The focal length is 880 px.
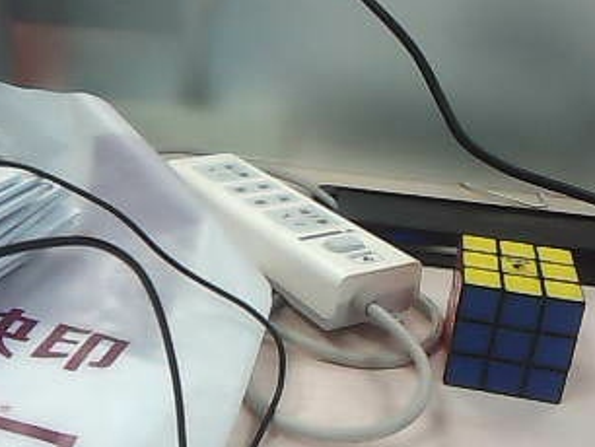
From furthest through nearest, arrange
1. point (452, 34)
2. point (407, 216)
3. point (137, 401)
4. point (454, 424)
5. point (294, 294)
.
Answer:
1. point (452, 34)
2. point (407, 216)
3. point (294, 294)
4. point (454, 424)
5. point (137, 401)

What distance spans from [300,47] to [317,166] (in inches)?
3.77

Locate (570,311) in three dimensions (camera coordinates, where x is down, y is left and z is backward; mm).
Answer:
(41, -128, -414)

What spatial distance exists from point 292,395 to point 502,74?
344 mm

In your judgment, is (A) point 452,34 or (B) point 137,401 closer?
(B) point 137,401

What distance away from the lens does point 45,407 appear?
1.131 ft

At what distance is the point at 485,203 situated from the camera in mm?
658

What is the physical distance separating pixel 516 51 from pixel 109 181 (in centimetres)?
33.0

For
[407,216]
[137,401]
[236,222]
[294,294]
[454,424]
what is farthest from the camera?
[407,216]

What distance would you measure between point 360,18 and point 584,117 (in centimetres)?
18.4

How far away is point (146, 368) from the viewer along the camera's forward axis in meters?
0.377

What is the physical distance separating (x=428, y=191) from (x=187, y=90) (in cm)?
20.1

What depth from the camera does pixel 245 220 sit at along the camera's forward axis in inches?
19.89

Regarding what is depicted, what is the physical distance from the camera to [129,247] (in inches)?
17.27

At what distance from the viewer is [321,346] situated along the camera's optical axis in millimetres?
450

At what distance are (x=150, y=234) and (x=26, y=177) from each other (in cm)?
6.8

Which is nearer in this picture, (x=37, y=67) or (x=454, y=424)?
(x=454, y=424)

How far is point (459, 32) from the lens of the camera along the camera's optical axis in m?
0.646

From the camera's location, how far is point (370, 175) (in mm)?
698

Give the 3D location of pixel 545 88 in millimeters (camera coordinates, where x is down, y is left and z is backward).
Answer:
(-101, -184, -661)

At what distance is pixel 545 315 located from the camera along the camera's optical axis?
0.416 m

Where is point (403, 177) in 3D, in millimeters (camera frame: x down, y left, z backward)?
(-36, -84, -699)

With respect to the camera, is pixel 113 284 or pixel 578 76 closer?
pixel 113 284
